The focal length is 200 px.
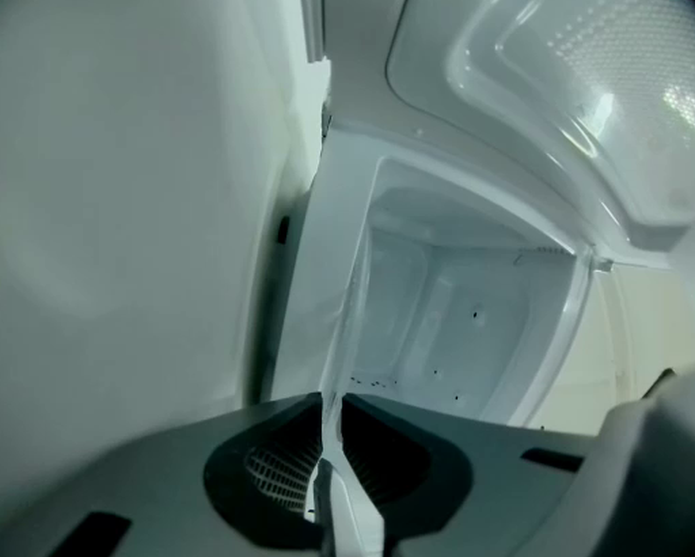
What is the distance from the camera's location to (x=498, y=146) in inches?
2.56

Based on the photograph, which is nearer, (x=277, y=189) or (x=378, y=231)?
(x=277, y=189)

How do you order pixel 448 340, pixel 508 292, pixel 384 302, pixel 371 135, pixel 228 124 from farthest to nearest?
pixel 384 302, pixel 448 340, pixel 508 292, pixel 371 135, pixel 228 124

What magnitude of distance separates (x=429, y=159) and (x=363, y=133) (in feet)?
0.108

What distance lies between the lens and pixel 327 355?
0.306 feet

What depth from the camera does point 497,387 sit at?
0.162m

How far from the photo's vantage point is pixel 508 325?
17.9 centimetres

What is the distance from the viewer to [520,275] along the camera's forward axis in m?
0.171

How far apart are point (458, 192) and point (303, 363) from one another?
12.0cm

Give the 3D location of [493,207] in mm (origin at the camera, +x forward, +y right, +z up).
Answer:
(104, 85, 42)

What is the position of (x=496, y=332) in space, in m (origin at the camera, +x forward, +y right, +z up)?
(0.198, 0.166, -0.058)

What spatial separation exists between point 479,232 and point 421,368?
24.6 centimetres

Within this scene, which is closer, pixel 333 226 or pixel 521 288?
pixel 333 226

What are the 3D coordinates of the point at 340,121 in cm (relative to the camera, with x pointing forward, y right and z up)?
(7.6, -0.2, 6.7)

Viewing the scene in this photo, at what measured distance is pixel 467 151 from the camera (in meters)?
0.075

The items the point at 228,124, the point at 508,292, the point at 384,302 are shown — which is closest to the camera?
the point at 228,124

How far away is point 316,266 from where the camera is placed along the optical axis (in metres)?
0.090

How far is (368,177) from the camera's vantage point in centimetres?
8.6

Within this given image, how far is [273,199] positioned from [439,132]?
8.2 cm

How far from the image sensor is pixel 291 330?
0.092 metres

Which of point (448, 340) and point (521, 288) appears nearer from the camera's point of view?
point (521, 288)

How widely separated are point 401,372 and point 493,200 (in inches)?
14.17
